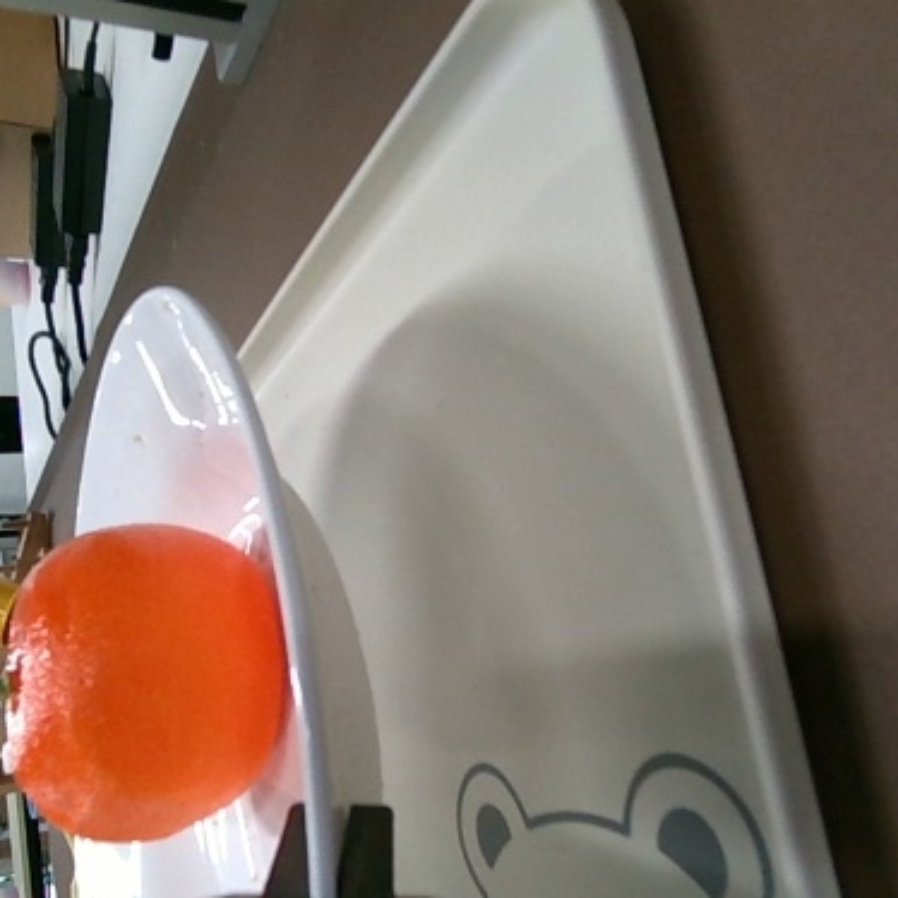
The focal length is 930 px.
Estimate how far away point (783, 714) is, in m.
0.139
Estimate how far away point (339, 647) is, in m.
0.165
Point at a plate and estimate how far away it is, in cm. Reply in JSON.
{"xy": [479, 358], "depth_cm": 21.6}
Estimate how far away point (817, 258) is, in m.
0.136
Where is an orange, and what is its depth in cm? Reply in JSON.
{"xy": [142, 635], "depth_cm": 19.8}
